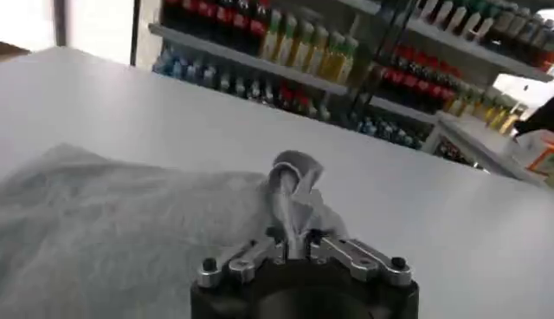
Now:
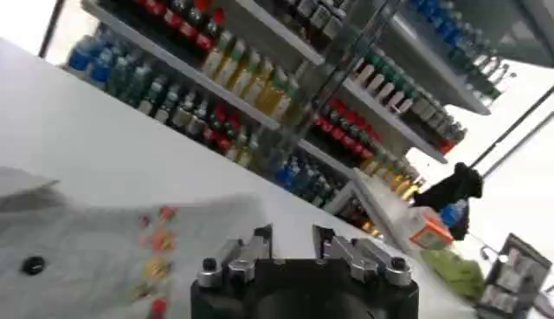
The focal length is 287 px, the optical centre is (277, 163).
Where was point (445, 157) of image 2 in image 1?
[547, 73]
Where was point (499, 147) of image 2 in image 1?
out of view
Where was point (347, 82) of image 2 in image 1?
[411, 23]
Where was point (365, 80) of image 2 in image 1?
[431, 13]
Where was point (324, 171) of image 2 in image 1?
[401, 125]
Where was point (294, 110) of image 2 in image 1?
[359, 70]
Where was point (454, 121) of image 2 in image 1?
[552, 27]
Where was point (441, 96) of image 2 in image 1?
[529, 3]
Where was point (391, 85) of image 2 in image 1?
[463, 9]
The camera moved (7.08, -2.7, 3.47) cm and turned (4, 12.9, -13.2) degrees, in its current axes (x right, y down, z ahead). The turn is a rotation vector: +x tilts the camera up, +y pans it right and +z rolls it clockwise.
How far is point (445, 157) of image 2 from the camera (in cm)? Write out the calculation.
In image 1: (547, 73)
Lens distortion: small
Corrected for the turn = (547, 73) rotated by (-4, -12.9, 13.2) degrees = (452, 153)
Parallax in x = 452 − 445 = 7 px, too small to triangulate
Depth by eye ≈ 164.9 cm
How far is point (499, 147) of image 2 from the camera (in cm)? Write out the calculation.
In image 1: out of view, so can't triangulate
Depth by eye ≈ 248.3 cm
